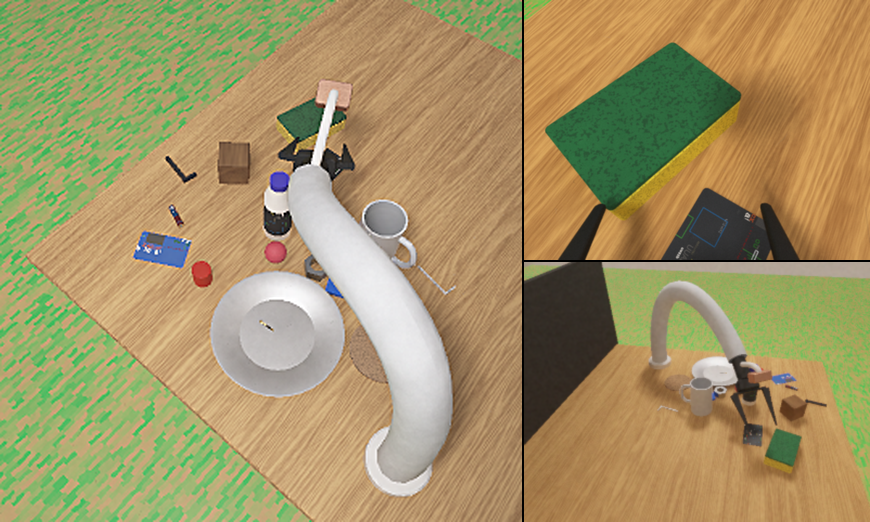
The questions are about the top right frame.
To line up with the sponge located at 645,127, the gripper must shift left.
In my own camera frame, to point at the sponge located at 645,127 I have to go up.
The camera sees the sponge located at 645,127 at a depth of 6.7in.
